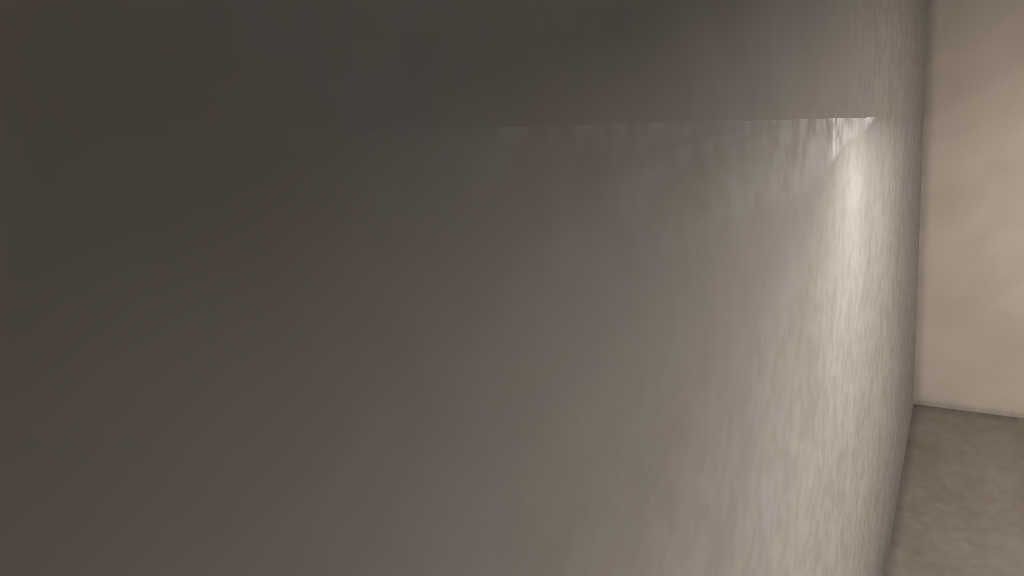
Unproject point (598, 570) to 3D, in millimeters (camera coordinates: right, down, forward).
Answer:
(63, 207, 521)

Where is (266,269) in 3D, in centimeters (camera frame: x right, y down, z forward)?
(-9.0, -0.7, 26.1)

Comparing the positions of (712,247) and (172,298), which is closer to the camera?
(172,298)

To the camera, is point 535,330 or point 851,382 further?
point 851,382

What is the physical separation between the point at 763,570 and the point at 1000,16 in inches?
105.19

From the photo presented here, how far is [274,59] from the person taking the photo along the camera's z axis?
0.259m

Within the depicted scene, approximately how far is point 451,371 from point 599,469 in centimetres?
20.1

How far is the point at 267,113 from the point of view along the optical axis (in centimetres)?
25.8

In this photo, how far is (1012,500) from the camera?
286.6 centimetres

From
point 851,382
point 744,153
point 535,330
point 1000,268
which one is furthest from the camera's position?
point 1000,268

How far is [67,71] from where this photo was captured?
0.659 ft

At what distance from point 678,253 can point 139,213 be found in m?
0.478

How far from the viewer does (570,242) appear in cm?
45.5

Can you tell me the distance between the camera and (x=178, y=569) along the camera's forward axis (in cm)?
23.9

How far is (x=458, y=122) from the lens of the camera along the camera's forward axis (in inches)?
13.83

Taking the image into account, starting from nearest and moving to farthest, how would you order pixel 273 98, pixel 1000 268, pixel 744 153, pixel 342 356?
pixel 273 98, pixel 342 356, pixel 744 153, pixel 1000 268

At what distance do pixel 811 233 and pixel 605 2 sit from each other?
2.500 feet

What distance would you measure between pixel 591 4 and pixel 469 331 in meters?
0.237

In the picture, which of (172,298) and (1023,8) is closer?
(172,298)

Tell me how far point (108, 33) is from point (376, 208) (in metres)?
0.122

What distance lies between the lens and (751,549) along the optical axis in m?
0.908

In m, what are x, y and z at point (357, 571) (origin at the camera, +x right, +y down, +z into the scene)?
(-0.068, 0.124, 0.311)

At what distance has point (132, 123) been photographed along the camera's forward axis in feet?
0.712
